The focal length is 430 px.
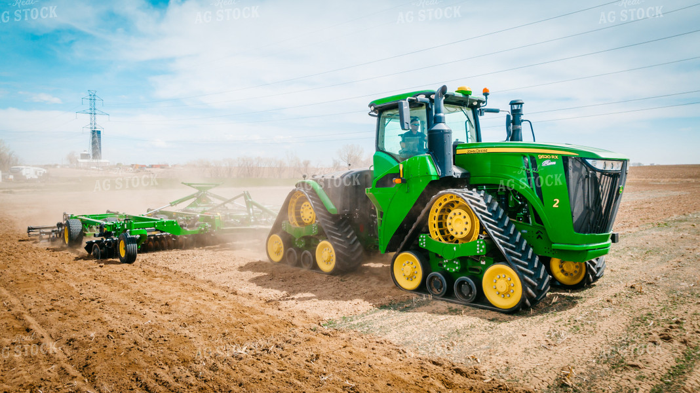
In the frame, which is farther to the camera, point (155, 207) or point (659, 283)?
point (155, 207)

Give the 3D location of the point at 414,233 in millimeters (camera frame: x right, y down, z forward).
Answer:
(966, 554, 6375)

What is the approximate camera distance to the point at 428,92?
661 centimetres

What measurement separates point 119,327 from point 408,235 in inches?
157

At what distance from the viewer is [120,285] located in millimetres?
7461

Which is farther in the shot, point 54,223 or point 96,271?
point 54,223

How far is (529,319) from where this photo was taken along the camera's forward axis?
5156 mm

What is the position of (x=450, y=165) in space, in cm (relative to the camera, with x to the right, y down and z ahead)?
(145, -45, 613)

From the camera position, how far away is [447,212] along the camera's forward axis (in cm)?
607

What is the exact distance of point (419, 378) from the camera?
12.5ft

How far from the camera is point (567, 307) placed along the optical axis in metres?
5.61

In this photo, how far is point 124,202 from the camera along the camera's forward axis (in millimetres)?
27031

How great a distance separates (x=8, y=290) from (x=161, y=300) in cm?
290

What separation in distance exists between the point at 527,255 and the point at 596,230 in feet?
3.61

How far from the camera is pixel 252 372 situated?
395 cm

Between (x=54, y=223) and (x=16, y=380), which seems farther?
(x=54, y=223)

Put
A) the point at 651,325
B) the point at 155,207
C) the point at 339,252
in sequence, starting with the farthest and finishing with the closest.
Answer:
the point at 155,207, the point at 339,252, the point at 651,325

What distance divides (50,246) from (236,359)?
1075cm

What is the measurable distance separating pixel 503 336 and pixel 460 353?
2.18ft

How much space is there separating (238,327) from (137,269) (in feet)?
15.6

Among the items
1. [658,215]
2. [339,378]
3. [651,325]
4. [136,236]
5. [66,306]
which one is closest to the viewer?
[339,378]

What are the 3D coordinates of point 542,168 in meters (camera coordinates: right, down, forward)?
(2.51, -0.37, 5.55)

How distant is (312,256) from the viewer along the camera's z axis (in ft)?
27.5
